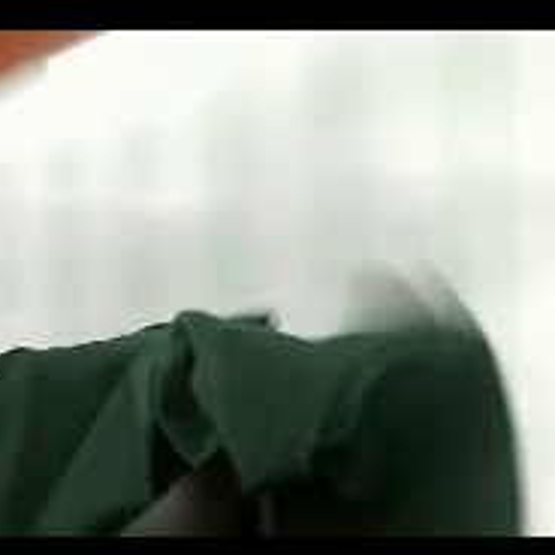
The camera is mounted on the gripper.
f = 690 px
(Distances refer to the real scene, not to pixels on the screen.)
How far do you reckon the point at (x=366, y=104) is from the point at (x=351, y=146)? 2.2 cm
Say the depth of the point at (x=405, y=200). 35.7 cm
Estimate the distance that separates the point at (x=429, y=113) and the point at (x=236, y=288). 14.5 cm
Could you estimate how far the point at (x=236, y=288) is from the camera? 41.0 cm
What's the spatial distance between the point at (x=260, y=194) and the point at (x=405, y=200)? 8.7 cm
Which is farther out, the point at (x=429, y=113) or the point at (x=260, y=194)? The point at (x=260, y=194)
